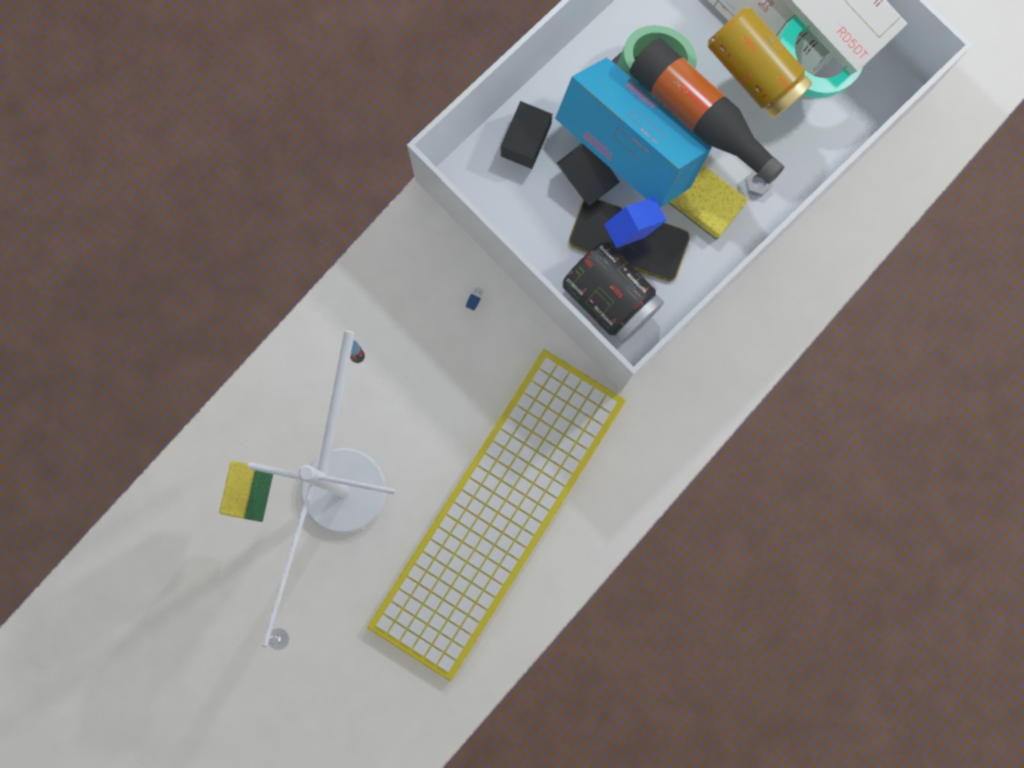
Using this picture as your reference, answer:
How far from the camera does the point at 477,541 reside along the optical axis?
1884 millimetres

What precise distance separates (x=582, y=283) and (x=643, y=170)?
16.4 centimetres

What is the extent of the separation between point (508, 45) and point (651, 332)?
92.5 centimetres

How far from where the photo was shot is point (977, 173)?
2623 millimetres

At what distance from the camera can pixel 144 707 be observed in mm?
1872

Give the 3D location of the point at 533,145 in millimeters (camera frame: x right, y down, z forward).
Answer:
(29, -317, 1915)

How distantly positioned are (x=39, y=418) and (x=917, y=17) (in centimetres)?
162.1

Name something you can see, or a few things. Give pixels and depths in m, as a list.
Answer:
- sponge (245, 492): 1.718 m
- phone (640, 253): 1.939 m

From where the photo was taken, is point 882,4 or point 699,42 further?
point 699,42

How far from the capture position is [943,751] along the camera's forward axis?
98.16 inches

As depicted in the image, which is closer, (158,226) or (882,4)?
(882,4)

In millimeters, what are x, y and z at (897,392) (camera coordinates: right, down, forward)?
(687, 15, 2572)

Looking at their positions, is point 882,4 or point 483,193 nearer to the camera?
point 882,4

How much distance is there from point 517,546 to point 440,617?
5.33 inches

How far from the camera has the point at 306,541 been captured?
74.79 inches

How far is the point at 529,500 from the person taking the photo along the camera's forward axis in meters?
1.891

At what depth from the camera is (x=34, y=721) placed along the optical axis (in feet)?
6.132

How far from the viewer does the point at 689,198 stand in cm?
192.7
